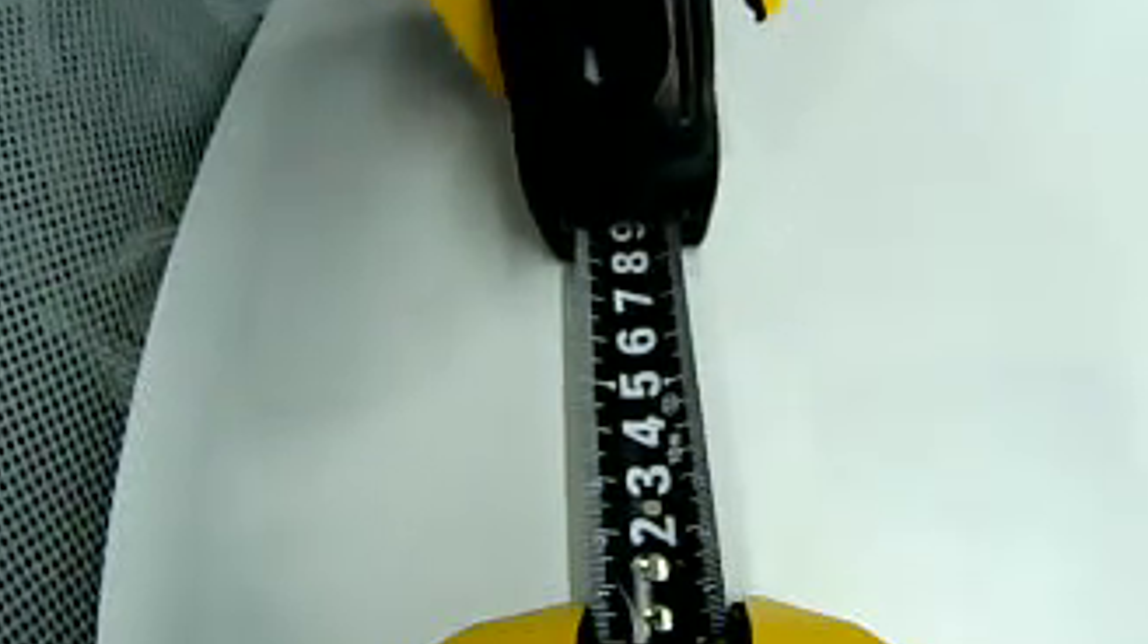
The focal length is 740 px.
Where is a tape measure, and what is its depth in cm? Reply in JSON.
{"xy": [649, 505], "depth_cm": 12.9}
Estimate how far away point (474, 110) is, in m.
0.20
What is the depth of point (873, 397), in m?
0.15
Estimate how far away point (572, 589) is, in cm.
12.9
